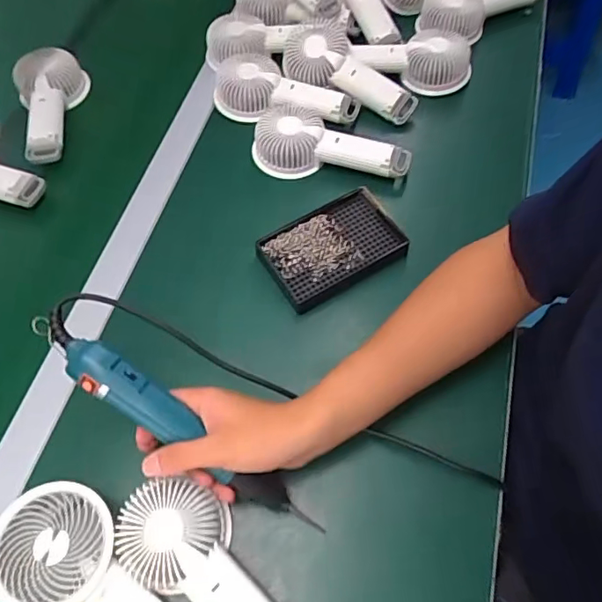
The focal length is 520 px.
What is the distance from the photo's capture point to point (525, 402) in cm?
44.2

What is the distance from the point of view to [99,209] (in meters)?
0.659

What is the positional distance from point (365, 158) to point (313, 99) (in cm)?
11.4

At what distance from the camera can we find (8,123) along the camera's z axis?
27.54 inches

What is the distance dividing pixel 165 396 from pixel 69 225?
320mm

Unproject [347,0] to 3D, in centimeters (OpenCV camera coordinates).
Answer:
(6.3, -40.7, 70.7)

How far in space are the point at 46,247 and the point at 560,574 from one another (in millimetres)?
594

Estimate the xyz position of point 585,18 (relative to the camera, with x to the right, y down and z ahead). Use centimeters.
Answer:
(75.3, -74.6, 138.2)

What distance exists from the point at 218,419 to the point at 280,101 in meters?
0.408

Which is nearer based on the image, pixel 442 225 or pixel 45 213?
pixel 45 213

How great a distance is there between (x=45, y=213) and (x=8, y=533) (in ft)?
1.186

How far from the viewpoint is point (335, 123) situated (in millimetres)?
638

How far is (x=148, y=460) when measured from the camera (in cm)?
40.0

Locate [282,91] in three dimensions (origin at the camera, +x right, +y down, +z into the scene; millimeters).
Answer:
(-23, -256, 640)

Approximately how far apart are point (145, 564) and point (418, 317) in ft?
0.950

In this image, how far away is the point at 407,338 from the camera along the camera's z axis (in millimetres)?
430

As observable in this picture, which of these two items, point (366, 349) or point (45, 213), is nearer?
point (366, 349)

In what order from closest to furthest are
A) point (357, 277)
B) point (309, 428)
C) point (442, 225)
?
point (309, 428) → point (357, 277) → point (442, 225)

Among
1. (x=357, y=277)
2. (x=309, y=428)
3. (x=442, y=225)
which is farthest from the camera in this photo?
(x=442, y=225)

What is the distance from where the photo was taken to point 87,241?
0.633 meters

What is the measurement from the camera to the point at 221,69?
678mm

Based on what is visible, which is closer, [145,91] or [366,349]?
[366,349]

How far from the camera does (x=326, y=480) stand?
1.473 feet
